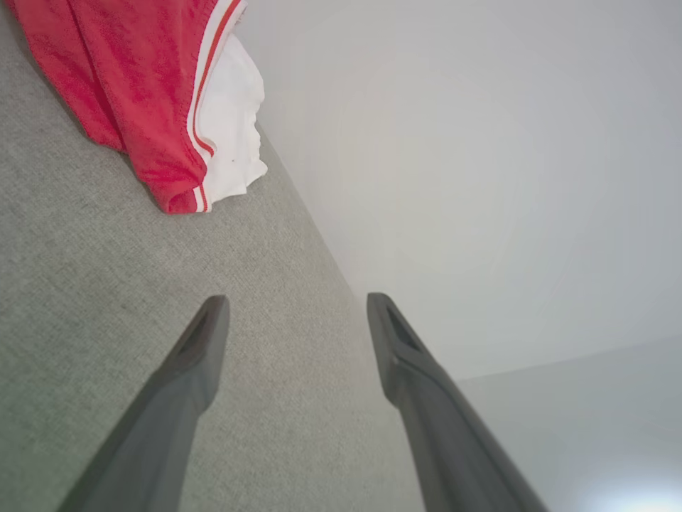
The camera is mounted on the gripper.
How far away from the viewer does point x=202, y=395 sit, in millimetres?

77 millimetres.

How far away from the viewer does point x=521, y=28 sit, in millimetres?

477 millimetres.

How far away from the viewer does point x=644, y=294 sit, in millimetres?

710 millimetres.

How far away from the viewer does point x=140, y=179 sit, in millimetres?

181 millimetres.

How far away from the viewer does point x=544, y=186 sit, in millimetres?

596 millimetres.

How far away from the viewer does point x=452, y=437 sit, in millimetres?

65 millimetres.

